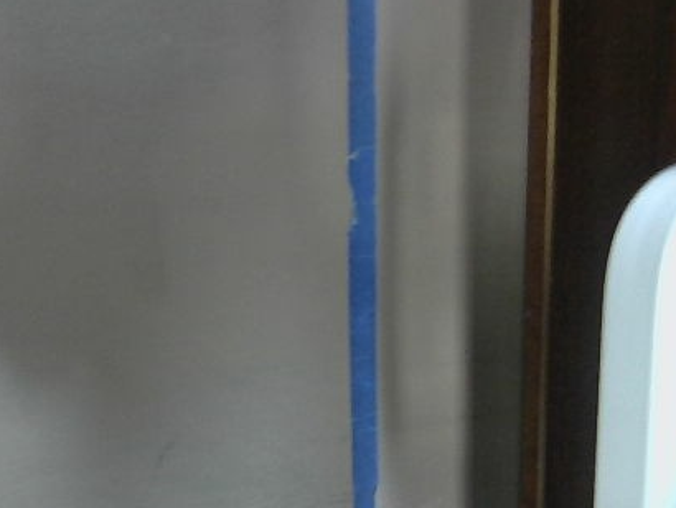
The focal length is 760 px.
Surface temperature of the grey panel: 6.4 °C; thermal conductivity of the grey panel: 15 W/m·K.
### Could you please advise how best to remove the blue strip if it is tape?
Peel it slowly from one end.

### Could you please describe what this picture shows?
It shows a smooth grey surface with a vertical strip running down it, a dark brown area to the right, and part of a rounded white object at the right edge.

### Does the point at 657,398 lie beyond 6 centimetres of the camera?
yes

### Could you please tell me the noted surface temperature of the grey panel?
6.4 °C

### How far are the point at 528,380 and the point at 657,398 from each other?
15.6 centimetres

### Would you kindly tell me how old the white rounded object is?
The photo can't show its age.

